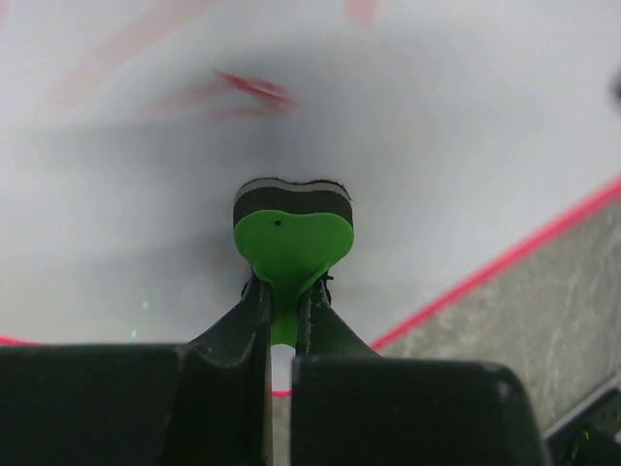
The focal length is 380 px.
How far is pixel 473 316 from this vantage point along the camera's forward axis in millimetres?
352

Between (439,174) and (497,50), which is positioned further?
(439,174)

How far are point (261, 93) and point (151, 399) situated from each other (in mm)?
90

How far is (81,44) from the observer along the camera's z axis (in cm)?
8.7

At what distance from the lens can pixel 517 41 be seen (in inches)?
3.85

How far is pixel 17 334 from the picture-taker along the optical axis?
0.150 m

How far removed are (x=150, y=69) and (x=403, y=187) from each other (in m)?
0.081

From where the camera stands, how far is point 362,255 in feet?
0.472

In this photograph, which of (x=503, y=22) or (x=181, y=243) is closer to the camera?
(x=503, y=22)

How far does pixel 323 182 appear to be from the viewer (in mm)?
121

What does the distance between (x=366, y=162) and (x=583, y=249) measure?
1.371 ft

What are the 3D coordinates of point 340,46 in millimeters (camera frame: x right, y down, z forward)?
(8, -47, 94)

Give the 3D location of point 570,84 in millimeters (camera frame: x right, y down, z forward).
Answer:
(74, -43, 106)

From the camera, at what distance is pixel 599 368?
19.09 inches

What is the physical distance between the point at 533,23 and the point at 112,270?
0.149 meters

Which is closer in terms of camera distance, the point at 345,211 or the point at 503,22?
the point at 503,22

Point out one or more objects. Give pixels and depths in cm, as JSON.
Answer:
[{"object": "eraser", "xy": [291, 238], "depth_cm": 11.9}, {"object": "board", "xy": [456, 116], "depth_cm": 11.1}]

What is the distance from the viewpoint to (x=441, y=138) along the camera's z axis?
115 mm
